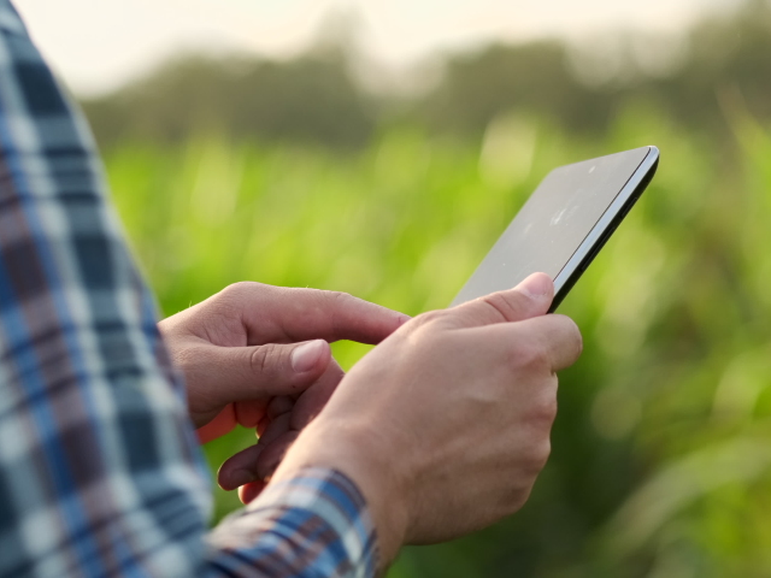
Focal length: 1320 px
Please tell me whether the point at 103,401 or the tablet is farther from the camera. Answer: tablet
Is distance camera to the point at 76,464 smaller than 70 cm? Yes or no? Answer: Yes
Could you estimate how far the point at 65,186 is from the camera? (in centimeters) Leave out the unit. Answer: 42.7
